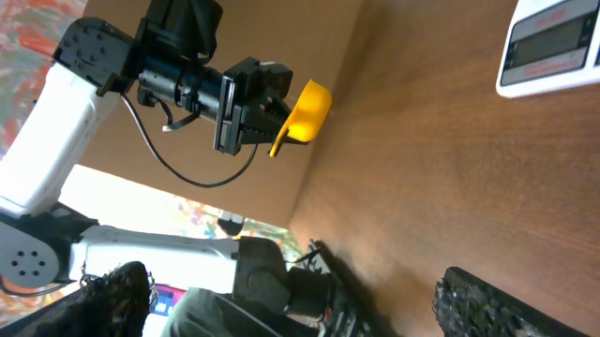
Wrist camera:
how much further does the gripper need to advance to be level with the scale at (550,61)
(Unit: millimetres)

162 millimetres

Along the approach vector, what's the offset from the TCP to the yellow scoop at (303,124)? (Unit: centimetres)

23.0 centimetres

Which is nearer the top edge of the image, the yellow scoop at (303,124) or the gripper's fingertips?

the yellow scoop at (303,124)

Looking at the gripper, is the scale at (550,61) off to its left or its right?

right

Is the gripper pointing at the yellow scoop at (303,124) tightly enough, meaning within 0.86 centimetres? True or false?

false

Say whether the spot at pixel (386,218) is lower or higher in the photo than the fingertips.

higher

